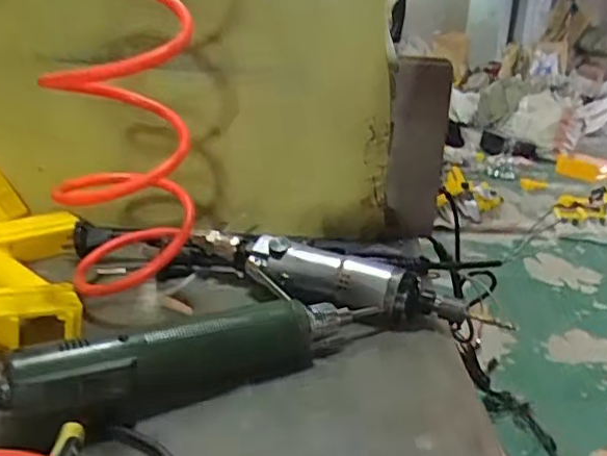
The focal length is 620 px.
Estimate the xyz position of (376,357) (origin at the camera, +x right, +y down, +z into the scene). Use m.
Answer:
(0.052, 0.092, 0.437)

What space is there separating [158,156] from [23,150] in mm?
131

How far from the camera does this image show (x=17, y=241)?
55.8 cm

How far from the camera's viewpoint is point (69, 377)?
0.338 m

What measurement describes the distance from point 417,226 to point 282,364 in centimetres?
30.7

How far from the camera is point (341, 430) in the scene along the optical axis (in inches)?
13.96

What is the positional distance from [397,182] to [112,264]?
0.944 feet

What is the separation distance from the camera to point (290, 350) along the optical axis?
41.5 cm

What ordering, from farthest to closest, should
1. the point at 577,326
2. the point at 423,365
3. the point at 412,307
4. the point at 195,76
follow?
1. the point at 577,326
2. the point at 195,76
3. the point at 412,307
4. the point at 423,365

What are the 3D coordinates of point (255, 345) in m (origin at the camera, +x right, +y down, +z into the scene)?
(-0.031, 0.076, 0.402)

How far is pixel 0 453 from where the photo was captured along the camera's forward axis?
323 millimetres

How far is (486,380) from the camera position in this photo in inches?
67.14

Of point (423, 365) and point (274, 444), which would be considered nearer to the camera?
point (274, 444)

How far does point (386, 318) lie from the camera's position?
0.469m

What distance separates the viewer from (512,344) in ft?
6.175

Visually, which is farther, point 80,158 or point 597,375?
point 597,375

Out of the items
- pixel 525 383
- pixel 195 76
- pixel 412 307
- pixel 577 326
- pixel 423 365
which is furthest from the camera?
pixel 577 326

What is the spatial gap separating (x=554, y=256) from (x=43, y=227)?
98.19 inches

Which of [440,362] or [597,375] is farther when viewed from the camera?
[597,375]

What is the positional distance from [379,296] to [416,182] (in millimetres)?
206

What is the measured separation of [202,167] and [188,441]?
13.63 inches

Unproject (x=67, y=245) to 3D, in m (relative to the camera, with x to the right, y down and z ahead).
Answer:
(-0.213, 0.015, 0.571)

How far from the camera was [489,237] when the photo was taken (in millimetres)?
2846
